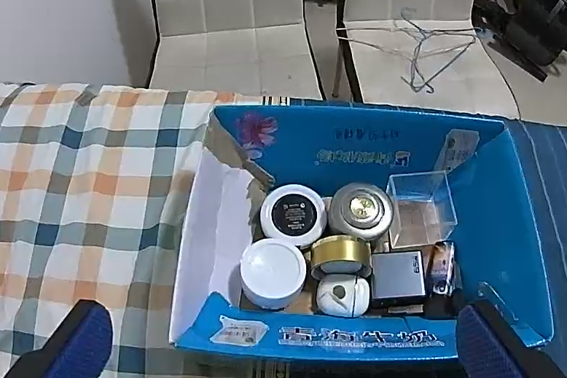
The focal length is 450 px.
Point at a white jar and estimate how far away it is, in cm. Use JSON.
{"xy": [273, 272], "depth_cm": 44.6}
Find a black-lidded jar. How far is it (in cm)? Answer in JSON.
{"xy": [294, 210], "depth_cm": 49.5}
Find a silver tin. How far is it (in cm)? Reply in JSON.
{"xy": [361, 209], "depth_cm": 47.0}
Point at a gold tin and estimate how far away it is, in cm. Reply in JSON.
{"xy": [339, 253], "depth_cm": 44.5}
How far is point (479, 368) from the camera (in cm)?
9.6
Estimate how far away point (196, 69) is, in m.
1.101
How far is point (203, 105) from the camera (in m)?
0.618
